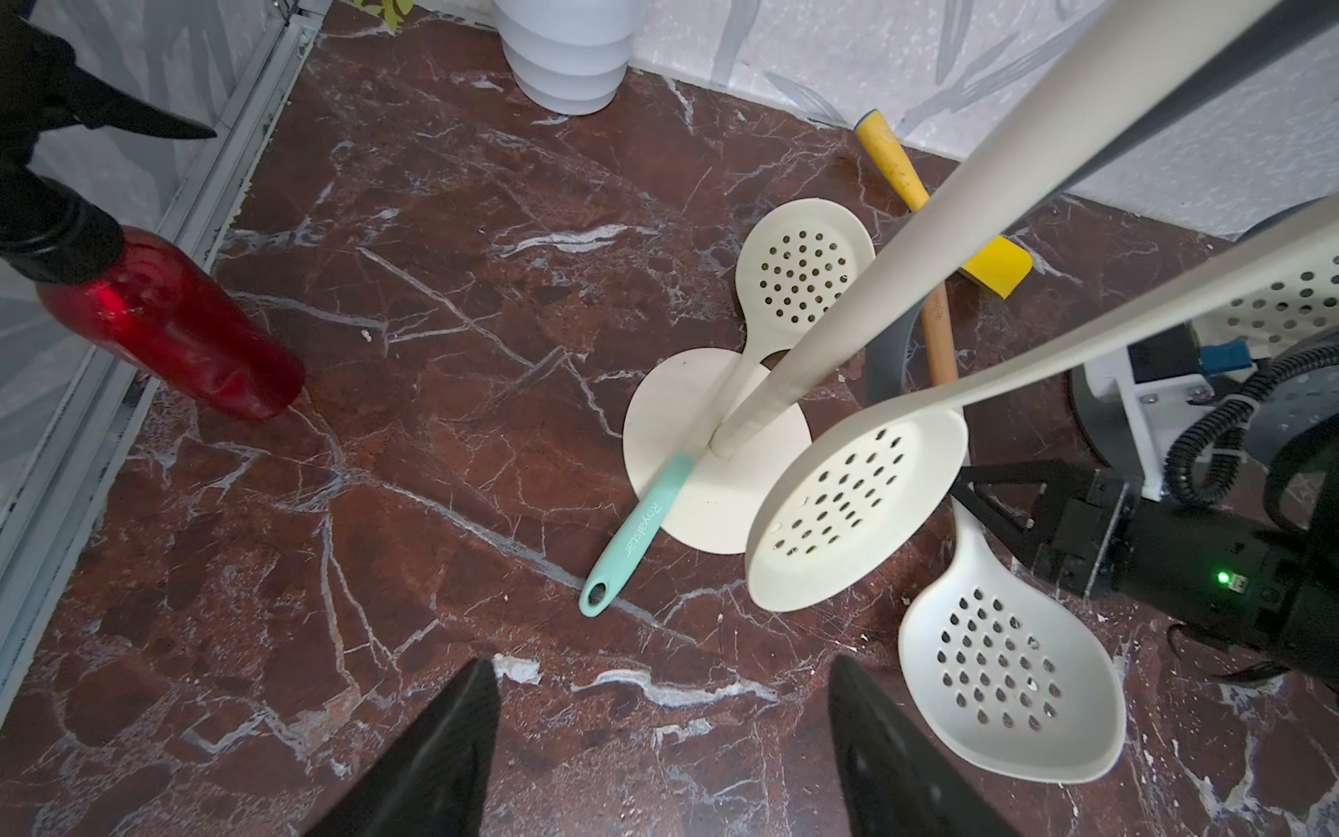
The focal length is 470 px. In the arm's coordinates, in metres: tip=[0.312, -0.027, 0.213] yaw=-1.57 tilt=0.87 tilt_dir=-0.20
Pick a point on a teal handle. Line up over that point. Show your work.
Teal handle: at (629, 536)
Spot straight below the gripper: (587, 637)
Gap right in the image ≈ 0.020 m
Gap up in the image ≈ 0.053 m
Image right, in the arm's axes = (cos(yaw), sin(yaw)) = (cos(-1.57), sin(-1.57)) = (0.001, -1.000)
Image up, in the arm's axes = (-sin(yaw), cos(yaw)) = (1.000, 0.001)
Move = gap right × image right + gap up × image up = 0.020 × (0.001, -1.000) + 0.053 × (1.000, 0.001) = (0.053, -0.020) m
Target = tip + move = (0.312, -0.027) + (0.053, -0.020) = (0.365, -0.047) m
Length of the move = √(0.053² + (-0.020)²) = 0.057 m
Lined up to begin with (within 0.02 m)? 0.057 ≥ 0.02, so no
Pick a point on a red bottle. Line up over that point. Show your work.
Red bottle: at (168, 317)
Spot straight below the gripper: (587, 637)
Gap right in the image ≈ -0.191 m
Gap up in the image ≈ 0.122 m
Image right, in the arm's axes = (cos(yaw), sin(yaw)) = (cos(-1.57), sin(-1.57)) = (0.001, -1.000)
Image up, in the arm's axes = (-sin(yaw), cos(yaw)) = (1.000, 0.001)
Move = gap right × image right + gap up × image up = -0.191 × (0.001, -1.000) + 0.122 × (1.000, 0.001) = (0.122, 0.191) m
Target = tip + move = (0.312, -0.027) + (0.122, 0.191) = (0.434, 0.164) m
Length of the move = √(0.122² + 0.191²) = 0.227 m
Lined up to begin with (within 0.02 m)? 0.227 ≥ 0.02, so no
